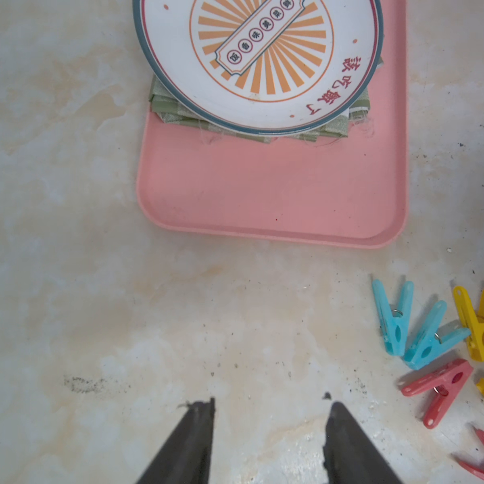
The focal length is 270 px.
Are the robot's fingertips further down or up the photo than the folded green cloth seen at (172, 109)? down
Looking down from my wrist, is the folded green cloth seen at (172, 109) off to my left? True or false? true
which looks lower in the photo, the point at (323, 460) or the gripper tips the point at (323, 460)
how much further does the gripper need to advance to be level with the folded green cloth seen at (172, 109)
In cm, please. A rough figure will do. 18
